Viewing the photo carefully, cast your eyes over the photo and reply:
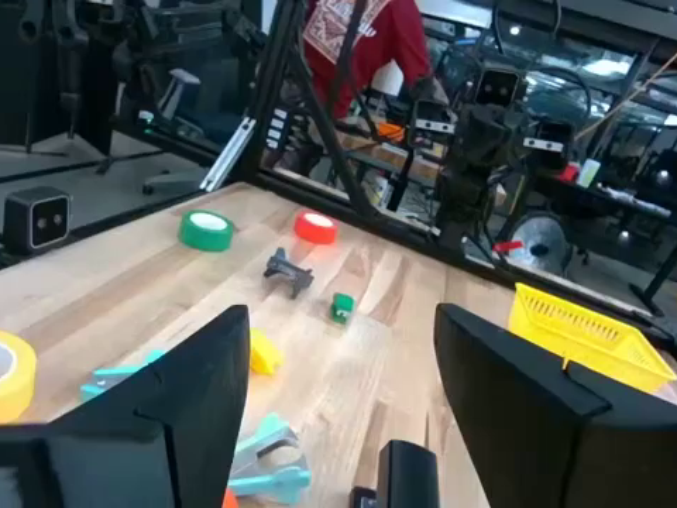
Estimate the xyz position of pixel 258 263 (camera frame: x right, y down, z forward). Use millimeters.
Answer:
(-92, 10, 523)

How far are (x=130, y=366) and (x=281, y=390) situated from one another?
0.11 metres

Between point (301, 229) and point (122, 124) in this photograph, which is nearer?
point (301, 229)

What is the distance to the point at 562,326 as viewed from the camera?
59.3cm

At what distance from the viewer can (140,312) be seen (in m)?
0.37

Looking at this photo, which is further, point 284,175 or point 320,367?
point 284,175

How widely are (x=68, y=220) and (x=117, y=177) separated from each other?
2.74 m

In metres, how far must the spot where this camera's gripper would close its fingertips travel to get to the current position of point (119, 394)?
0.06

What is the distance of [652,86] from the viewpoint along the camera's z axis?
392.1 cm

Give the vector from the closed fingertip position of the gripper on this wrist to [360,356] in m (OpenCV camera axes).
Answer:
(0.016, 0.076, 0.316)

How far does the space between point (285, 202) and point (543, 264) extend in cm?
309.7

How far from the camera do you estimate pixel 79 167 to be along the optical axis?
109.65 inches

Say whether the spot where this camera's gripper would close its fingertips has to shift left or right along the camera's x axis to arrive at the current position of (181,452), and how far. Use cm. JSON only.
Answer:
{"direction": "left", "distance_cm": 2.5}

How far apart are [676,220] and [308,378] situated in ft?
14.91

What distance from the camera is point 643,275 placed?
424.7 centimetres

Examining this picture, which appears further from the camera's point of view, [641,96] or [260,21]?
[641,96]

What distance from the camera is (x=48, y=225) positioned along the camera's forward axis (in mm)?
384

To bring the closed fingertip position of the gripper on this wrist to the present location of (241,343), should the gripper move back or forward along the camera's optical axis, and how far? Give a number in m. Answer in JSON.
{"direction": "back", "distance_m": 0.019}

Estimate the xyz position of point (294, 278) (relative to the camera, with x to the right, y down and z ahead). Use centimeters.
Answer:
(-4.8, 2.6, 49.1)

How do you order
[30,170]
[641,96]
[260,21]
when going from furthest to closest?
1. [641,96]
2. [30,170]
3. [260,21]

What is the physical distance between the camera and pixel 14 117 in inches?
104.09

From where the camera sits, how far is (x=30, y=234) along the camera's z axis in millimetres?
368

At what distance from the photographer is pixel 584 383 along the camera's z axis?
0.239ft

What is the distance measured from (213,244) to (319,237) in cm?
17.6

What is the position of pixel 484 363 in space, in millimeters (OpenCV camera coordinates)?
(28, 21, 91)

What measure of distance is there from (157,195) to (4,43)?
1154 mm

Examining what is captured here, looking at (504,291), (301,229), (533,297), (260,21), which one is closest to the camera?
(533,297)
